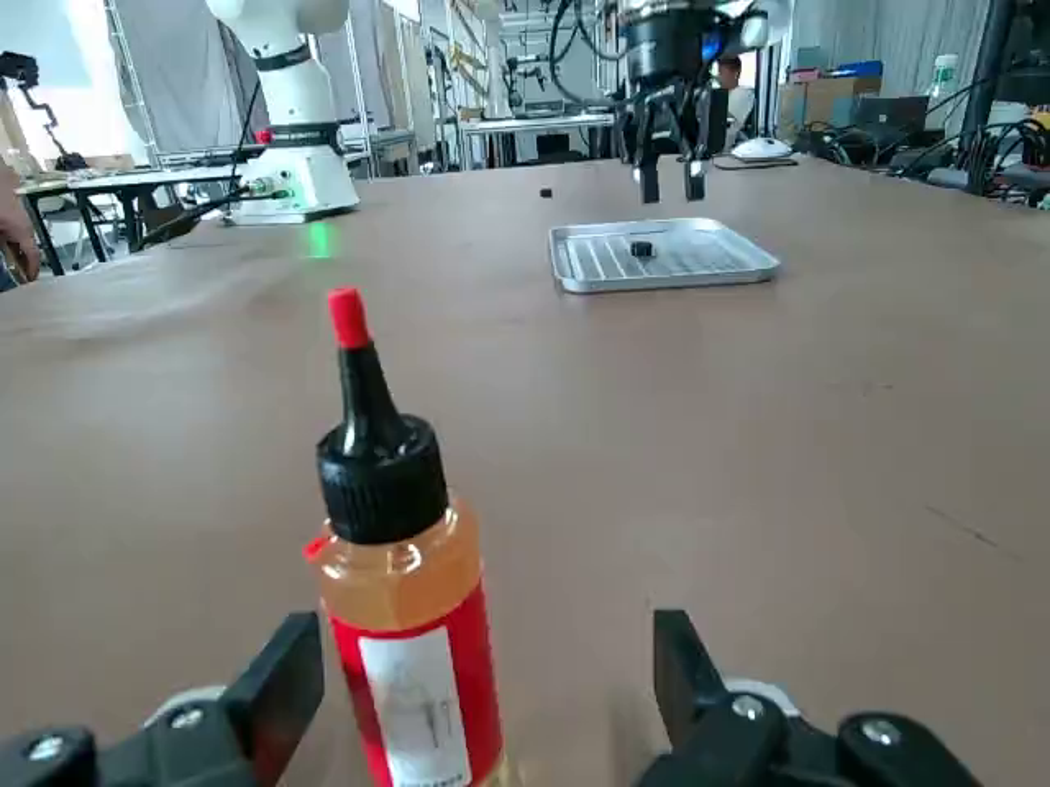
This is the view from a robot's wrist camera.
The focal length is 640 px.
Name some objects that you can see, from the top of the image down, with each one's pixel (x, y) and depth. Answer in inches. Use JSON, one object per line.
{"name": "black laptop", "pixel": [903, 113], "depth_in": 54.4}
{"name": "white computer mouse", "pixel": [765, 148], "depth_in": 57.1}
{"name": "metal tray", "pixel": [688, 251], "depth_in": 25.8}
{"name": "orange glue bottle", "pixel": [396, 561], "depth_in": 4.5}

